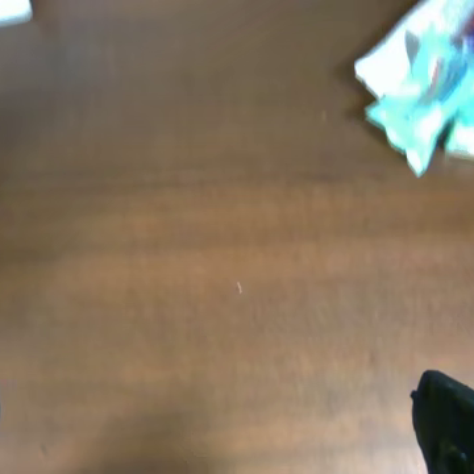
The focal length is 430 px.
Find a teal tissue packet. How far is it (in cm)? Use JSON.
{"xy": [450, 73], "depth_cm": 41.6}
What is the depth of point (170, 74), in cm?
50.8
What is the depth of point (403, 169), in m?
0.442
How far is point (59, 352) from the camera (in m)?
0.401
